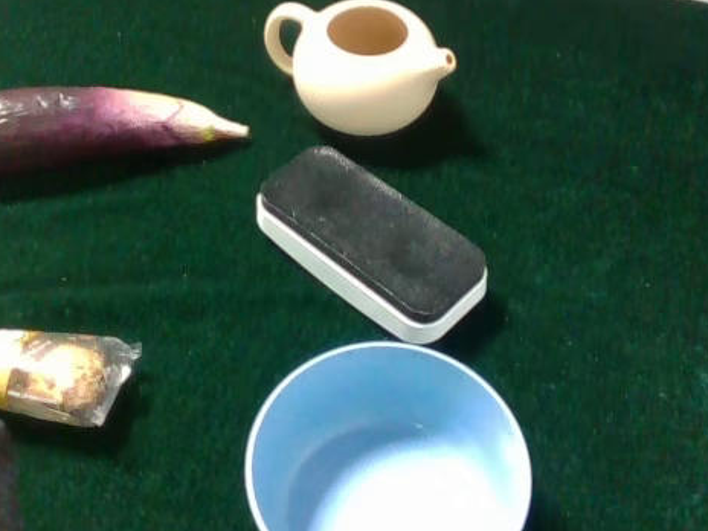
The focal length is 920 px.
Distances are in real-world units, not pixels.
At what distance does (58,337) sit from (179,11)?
0.962 feet

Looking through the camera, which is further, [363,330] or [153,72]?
[153,72]

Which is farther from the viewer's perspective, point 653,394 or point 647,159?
point 647,159

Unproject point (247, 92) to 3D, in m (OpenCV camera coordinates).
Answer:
(-0.068, -0.111, 0.586)

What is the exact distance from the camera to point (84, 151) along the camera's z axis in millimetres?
527

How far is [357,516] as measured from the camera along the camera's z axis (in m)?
0.408

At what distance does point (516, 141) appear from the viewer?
566mm

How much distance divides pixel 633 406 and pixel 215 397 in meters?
0.202

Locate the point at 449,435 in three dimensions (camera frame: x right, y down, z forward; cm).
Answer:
(4.3, 7.7, 42.2)

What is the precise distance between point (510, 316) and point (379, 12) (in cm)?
19.9

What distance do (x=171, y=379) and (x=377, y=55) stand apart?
21.4 centimetres

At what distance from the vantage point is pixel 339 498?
41.3cm

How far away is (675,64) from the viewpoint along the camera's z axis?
0.615m

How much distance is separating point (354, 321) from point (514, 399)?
0.089 meters

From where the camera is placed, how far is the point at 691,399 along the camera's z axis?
456 millimetres

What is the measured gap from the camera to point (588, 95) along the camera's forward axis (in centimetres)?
59.4

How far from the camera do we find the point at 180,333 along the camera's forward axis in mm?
469

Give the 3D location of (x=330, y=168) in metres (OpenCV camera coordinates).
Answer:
(-0.013, -0.053, 0.502)

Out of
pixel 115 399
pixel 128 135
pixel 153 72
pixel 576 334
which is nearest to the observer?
pixel 115 399

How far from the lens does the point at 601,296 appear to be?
0.493 metres

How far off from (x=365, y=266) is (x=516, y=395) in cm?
9.7

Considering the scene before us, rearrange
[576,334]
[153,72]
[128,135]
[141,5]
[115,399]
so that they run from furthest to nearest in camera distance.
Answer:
[141,5], [153,72], [128,135], [576,334], [115,399]

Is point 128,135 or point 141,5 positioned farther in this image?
point 141,5
